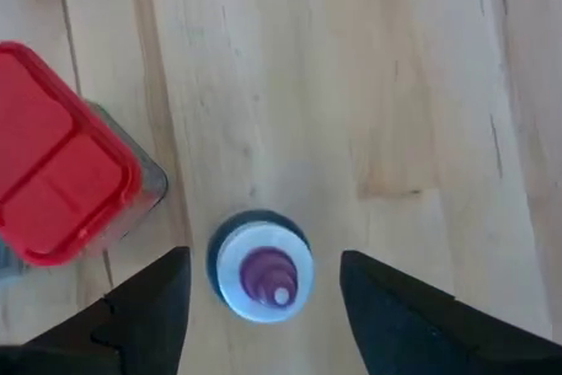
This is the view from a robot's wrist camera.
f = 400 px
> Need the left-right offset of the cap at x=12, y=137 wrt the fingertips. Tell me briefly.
7.7 cm left.
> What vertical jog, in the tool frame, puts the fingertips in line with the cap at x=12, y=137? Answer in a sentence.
You'd move 3.1 cm up.
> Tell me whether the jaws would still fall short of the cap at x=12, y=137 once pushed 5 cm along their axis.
no
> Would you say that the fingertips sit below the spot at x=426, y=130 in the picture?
Yes.
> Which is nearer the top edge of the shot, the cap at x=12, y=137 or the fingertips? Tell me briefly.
The cap at x=12, y=137 is closer to the top edge than the fingertips.
